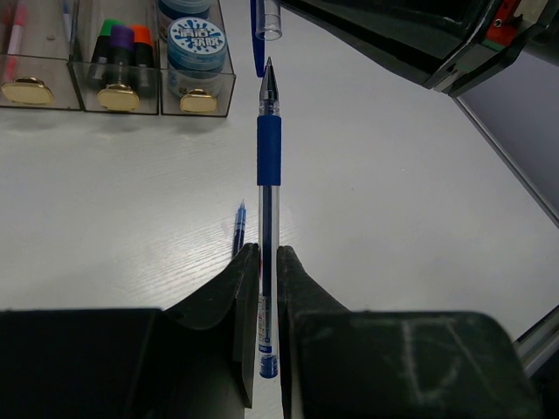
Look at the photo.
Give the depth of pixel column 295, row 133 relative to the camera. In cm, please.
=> Roughly 44.2 centimetres.
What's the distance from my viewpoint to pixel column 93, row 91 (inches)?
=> Its depth is about 13.7 inches.
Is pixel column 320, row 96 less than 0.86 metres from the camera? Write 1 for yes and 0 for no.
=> 1
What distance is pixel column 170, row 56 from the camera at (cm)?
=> Its depth is about 36.9 centimetres.
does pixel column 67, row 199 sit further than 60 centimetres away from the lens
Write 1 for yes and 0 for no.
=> 0
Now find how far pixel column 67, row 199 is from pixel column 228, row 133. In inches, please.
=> About 7.3 inches apart.
